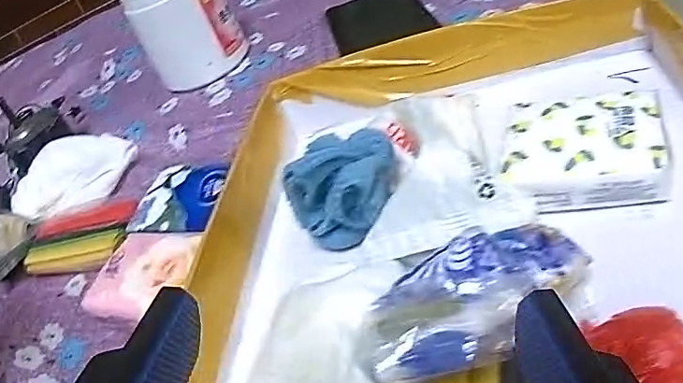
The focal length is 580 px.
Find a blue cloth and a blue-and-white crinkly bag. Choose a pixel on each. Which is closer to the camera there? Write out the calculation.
Blue cloth: pixel (338, 187), depth ≈ 24.6 cm
Blue-and-white crinkly bag: pixel (477, 298), depth ≈ 17.4 cm
Compare the depths: 17.4 < 24.6
Answer: blue-and-white crinkly bag
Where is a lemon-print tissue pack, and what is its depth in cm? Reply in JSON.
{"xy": [590, 148], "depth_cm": 22.8}
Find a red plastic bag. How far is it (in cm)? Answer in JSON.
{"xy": [655, 345], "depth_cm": 13.8}
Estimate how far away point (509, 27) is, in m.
0.316
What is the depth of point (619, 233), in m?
0.220
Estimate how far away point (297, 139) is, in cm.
36.2
